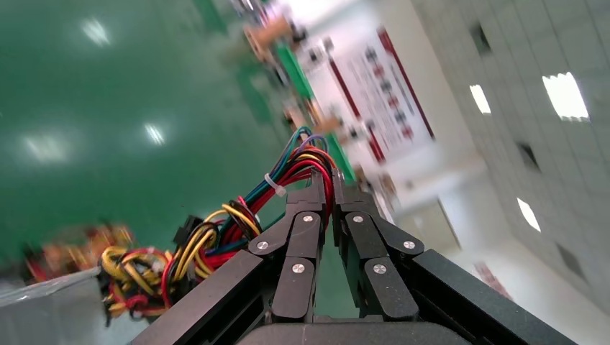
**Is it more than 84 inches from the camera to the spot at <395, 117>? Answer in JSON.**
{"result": true}

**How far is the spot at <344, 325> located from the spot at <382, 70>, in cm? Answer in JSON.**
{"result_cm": 515.1}

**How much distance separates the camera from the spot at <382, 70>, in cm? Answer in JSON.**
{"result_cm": 481.0}

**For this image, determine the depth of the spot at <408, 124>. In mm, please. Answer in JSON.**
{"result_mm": 4919}

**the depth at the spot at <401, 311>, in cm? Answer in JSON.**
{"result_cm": 7.4}

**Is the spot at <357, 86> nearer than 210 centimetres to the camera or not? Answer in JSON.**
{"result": false}

